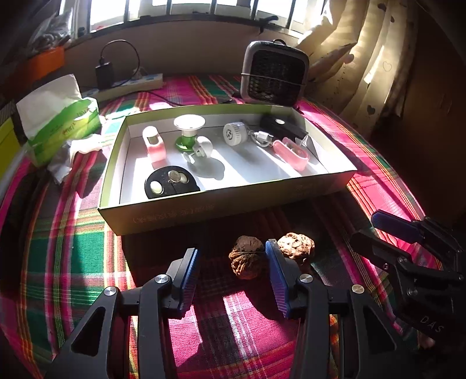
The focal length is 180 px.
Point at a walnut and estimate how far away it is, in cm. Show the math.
Pixel: (246, 257)
Edge pixels: (228, 256), (264, 259)
Span in pixels = √((264 - 228)² + (259 - 256)²) = 36 px
True span ≈ 2.2 cm
Distance = focal length × true span / span in pixels = 180 × 2.2 / 36 = 11.0 cm
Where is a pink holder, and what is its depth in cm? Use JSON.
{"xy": [293, 154], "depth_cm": 19.0}
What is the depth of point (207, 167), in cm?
18.1
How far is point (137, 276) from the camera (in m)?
0.107
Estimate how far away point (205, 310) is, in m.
0.101
